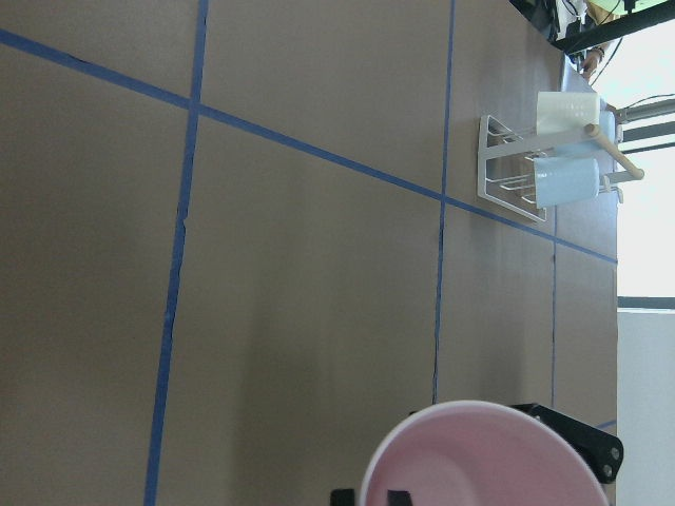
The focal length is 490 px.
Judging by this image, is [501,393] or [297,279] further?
[501,393]

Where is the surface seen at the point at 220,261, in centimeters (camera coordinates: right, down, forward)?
(-10.7, 0.6, 44.9)

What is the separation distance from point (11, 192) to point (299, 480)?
37.1 cm

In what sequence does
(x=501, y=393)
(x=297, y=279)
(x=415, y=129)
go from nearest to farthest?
(x=297, y=279), (x=415, y=129), (x=501, y=393)

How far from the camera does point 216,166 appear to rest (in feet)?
1.472

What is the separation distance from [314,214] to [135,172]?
0.639 feet

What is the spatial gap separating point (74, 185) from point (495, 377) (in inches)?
26.50

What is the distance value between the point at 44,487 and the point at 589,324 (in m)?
1.081

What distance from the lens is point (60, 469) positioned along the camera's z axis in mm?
351

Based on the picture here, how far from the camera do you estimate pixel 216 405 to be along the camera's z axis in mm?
440

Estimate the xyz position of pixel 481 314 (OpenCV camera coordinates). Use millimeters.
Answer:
(226, 93, 773)

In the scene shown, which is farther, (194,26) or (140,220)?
(194,26)

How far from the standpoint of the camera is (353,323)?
569mm

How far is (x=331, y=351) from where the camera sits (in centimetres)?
54.2

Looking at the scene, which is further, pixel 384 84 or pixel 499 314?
pixel 499 314

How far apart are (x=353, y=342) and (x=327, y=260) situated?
10.2 centimetres

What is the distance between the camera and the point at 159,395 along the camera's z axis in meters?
0.404

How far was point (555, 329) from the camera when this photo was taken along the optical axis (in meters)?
0.971

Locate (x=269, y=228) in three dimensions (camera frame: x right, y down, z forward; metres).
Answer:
(-0.068, -0.028, 0.488)

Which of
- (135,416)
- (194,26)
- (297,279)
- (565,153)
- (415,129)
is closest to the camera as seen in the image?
(135,416)

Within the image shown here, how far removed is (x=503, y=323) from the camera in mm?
822

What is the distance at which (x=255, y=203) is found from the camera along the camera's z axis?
47.7 cm

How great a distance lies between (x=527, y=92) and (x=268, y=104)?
620 mm
